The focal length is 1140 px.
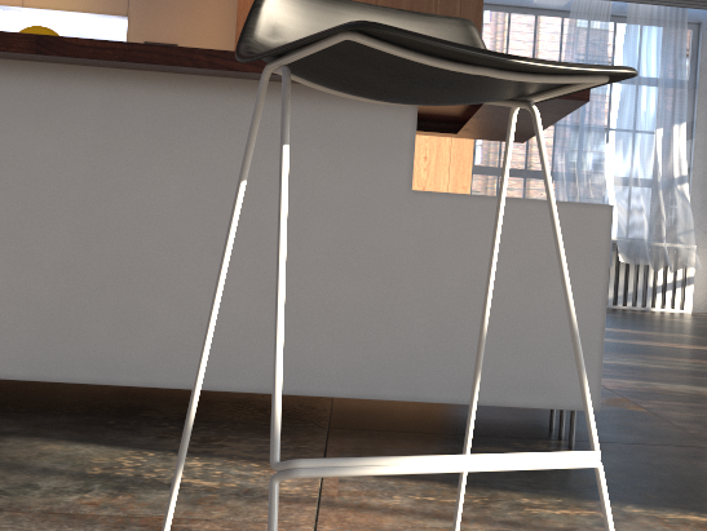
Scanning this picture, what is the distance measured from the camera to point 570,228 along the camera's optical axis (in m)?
2.99

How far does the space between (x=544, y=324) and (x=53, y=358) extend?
1258mm

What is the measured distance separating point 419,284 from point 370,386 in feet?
0.97

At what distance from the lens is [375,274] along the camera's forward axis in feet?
9.80

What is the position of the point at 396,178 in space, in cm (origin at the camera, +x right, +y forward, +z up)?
(11, 299, 23)

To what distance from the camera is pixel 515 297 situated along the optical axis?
9.81 feet

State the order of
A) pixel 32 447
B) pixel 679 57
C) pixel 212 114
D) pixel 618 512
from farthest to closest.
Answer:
pixel 679 57 → pixel 212 114 → pixel 32 447 → pixel 618 512

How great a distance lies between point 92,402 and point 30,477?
108cm

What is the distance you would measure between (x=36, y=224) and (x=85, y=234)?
122 millimetres

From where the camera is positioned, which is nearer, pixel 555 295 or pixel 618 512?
pixel 618 512

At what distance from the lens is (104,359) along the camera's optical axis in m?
2.99

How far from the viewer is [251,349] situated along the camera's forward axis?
299cm

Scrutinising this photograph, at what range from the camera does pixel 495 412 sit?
144 inches

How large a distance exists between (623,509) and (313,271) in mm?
1068

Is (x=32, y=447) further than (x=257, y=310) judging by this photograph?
No

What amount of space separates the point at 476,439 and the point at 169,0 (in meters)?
3.31

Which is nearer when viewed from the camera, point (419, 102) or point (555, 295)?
point (419, 102)

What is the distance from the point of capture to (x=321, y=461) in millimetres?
1183

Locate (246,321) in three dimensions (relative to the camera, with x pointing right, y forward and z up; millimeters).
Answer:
(-272, 2988, -143)

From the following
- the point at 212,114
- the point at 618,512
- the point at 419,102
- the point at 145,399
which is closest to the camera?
the point at 419,102

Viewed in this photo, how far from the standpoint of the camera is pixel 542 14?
14.3 m

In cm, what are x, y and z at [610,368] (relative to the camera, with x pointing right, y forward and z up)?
(126, 551, -51)

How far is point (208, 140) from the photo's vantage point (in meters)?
2.98
